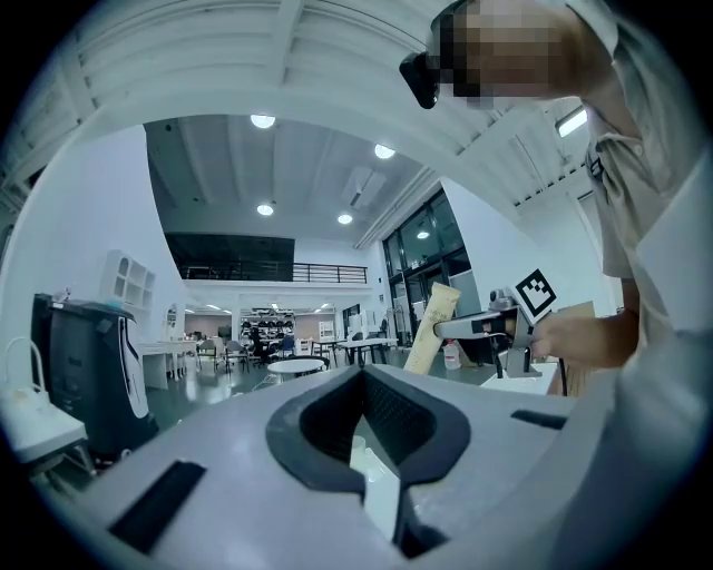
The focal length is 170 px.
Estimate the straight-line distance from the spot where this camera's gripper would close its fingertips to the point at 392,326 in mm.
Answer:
6626

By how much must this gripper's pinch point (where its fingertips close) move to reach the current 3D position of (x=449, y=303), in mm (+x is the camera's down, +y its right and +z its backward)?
(-16, 143, -144)

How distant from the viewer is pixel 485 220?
2994 millimetres

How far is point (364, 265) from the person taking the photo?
810.5 centimetres

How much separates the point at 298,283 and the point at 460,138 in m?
6.25

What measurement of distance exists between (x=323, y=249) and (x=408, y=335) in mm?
5078

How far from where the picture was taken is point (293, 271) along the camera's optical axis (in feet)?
22.08

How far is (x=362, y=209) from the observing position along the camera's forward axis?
673.8cm

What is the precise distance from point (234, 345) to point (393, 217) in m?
6.51

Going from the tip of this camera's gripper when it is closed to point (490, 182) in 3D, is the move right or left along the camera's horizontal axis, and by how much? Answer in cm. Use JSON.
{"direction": "right", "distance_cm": 183.9}

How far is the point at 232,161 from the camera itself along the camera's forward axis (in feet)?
13.91

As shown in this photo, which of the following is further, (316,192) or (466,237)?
(316,192)

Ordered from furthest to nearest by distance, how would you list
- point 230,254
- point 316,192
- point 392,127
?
1. point 230,254
2. point 316,192
3. point 392,127

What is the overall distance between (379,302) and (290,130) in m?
6.89

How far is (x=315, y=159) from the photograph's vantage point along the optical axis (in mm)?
4789

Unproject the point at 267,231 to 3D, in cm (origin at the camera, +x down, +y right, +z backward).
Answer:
(-210.4, -376.7, -640.9)

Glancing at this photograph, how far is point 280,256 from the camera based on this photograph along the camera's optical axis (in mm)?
7275

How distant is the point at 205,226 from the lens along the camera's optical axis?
528.2 centimetres

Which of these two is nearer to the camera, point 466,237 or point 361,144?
point 466,237

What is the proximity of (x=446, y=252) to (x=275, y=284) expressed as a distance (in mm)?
5868

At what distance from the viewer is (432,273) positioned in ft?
16.17

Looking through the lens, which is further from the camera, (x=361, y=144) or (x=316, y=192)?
(x=316, y=192)

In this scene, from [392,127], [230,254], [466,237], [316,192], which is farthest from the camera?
[230,254]

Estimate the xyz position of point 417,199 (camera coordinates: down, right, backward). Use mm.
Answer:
(-2583, 1895, -4858)

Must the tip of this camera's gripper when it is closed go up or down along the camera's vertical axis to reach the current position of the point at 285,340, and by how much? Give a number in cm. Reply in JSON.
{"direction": "down", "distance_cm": 206.8}

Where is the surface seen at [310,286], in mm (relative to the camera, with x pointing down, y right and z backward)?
(229, -1860, -6444)

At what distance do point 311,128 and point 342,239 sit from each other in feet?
15.89
